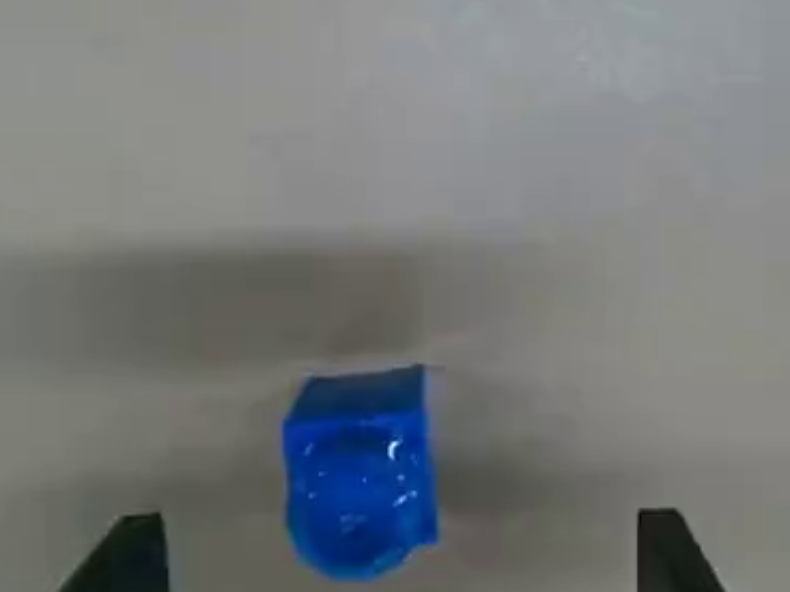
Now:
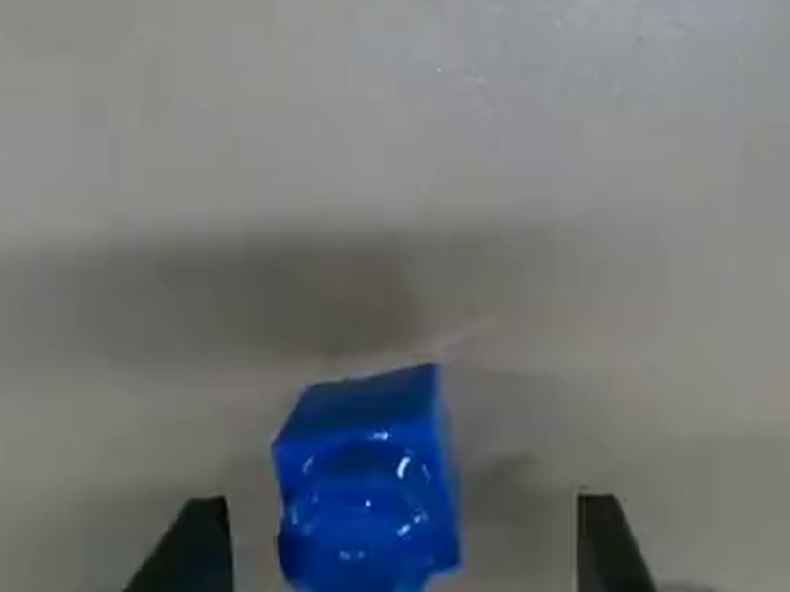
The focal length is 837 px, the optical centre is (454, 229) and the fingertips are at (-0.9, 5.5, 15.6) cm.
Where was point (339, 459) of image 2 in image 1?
[340, 441]
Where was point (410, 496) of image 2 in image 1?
[401, 475]
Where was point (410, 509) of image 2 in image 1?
[401, 486]
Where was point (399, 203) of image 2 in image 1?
[402, 222]
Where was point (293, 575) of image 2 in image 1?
[298, 535]
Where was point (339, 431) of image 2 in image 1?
[340, 417]
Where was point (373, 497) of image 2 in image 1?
[369, 474]
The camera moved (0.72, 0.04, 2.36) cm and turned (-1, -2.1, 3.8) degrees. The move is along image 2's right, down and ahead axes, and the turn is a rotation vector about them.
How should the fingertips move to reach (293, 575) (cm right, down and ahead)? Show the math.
In image 1: (298, 535)
Lens distortion: small
Without the rotation = (298, 535) rotated by (1, 2.1, -3.8) degrees = (350, 525)
Disparity in x = 350 - 293 = 57 px
Pixels from centre = 350 - 454 = -104 px
Depth = (focal length · move right - pixels from centre · move ahead) / disparity = (837 · 0.72 - (-104) · 2.36) / 57 = (602.64 - (-245.44)) / 57 = 848.08 / 57 = 14.9 cm
Right of the camera = (x - centre x) · depth / focal length = (293 - 454) · 14.9 / 837 = -2.9 cm
Down from the camera = (y - centre y) · depth / focal length = (575 - 229) · 14.9 / 837 = 6.2 cm
From the fingertips = (right, down, depth) - fingertips = (-2.9, 6.2, 14.9) - (-0.9, 5.5, 15.6) = (-2.0, 0.7, -0.7) cm
Between the fingers? maybe
